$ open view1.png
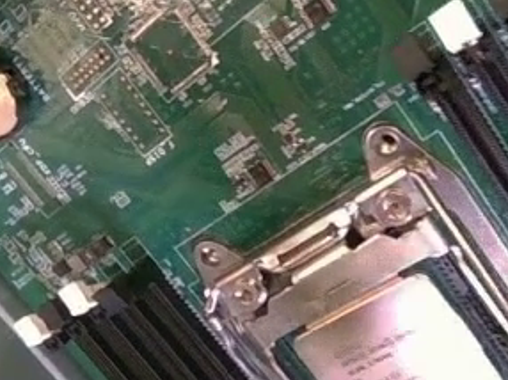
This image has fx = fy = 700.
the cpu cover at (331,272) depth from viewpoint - 0.167 m
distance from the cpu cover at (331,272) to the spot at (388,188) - 0.025 m
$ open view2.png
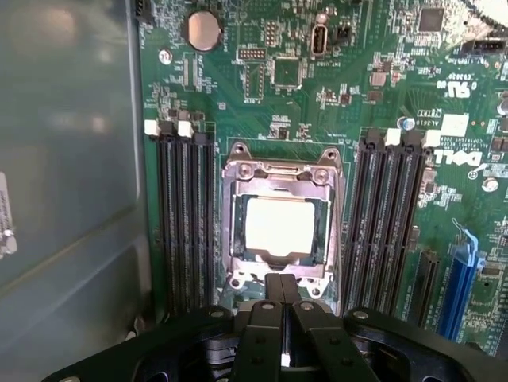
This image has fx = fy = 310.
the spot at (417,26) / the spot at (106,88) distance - 0.167 m
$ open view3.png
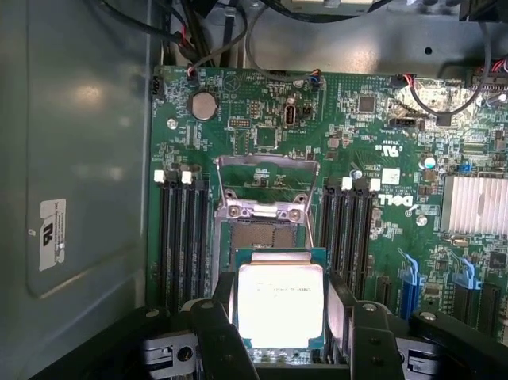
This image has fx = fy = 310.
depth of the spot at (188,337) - 0.097 m
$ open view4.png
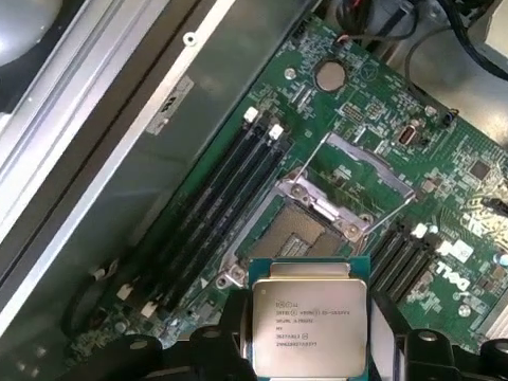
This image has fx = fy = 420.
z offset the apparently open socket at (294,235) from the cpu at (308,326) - 0.146 m
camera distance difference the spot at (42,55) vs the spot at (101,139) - 0.177 m
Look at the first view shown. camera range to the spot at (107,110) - 0.179 m
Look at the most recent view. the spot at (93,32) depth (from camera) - 0.323 m
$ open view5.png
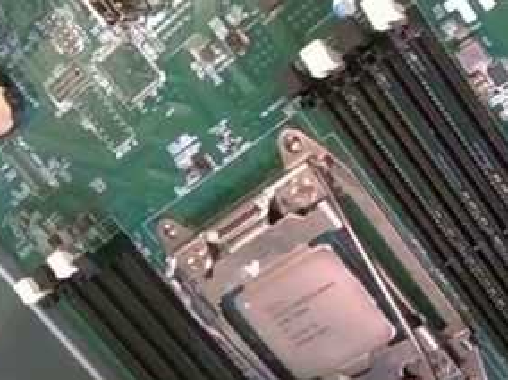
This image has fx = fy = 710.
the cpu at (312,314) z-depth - 0.218 m
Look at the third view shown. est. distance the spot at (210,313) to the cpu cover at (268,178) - 0.149 m
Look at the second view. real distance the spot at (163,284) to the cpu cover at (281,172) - 0.122 m
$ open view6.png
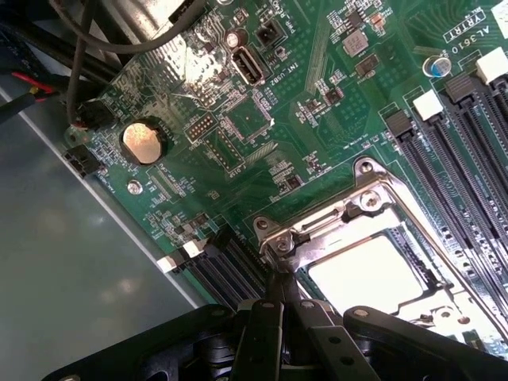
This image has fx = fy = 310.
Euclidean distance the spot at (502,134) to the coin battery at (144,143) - 0.145 m
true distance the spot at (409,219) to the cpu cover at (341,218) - 0.027 m
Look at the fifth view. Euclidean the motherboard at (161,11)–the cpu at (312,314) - 0.100 m
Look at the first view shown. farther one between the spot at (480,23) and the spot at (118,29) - the spot at (118,29)
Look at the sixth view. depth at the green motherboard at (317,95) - 0.124 m
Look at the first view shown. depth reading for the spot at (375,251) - 0.161 m
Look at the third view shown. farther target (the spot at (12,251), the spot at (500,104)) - the spot at (500,104)
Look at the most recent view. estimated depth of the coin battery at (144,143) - 0.146 m
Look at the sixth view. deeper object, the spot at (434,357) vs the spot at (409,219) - the spot at (409,219)
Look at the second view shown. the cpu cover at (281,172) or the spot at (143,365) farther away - the cpu cover at (281,172)
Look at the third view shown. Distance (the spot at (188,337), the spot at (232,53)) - 0.219 m
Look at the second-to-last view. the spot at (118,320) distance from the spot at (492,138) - 0.147 m
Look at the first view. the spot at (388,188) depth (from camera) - 0.157 m
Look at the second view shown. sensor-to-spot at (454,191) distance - 0.184 m
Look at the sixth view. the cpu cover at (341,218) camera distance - 0.138 m
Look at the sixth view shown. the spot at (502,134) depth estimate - 0.111 m
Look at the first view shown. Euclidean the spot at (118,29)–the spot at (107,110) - 0.021 m
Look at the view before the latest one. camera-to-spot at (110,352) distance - 0.271 m
